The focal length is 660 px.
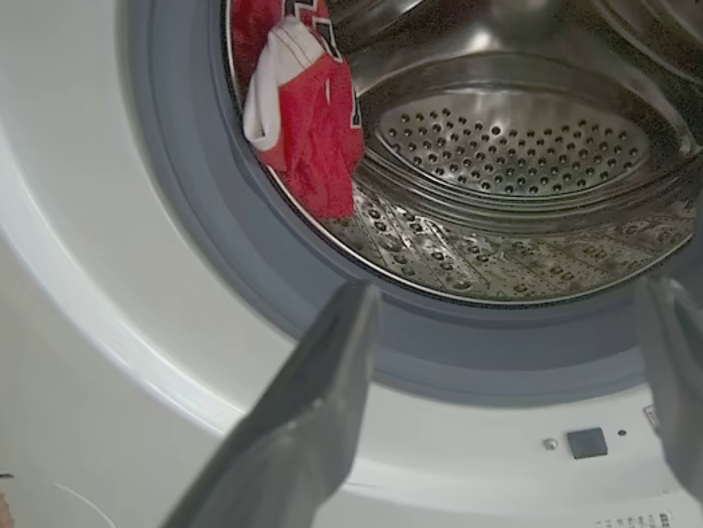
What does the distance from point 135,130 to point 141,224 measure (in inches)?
2.12

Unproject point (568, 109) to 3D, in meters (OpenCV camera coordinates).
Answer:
(0.228, -0.167, 0.680)

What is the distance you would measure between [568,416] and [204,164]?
251 millimetres

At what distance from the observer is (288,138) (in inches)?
17.54

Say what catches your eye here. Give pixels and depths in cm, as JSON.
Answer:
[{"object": "clothes", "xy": [301, 110], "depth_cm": 43.2}]

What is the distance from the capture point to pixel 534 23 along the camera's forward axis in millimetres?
636

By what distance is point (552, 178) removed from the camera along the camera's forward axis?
733mm

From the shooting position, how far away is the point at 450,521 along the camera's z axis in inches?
17.15

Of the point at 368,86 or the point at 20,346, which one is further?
the point at 368,86

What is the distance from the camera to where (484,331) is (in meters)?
0.42

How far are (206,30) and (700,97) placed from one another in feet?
1.65

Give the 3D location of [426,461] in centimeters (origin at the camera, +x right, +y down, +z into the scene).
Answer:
(4.9, 13.1, 43.8)

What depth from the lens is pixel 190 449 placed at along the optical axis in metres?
0.45

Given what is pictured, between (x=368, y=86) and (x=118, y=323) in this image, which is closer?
(x=118, y=323)

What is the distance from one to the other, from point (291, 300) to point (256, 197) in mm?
68

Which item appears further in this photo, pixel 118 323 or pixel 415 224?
pixel 415 224

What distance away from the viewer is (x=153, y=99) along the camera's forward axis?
34.4 centimetres

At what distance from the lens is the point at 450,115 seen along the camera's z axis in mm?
718
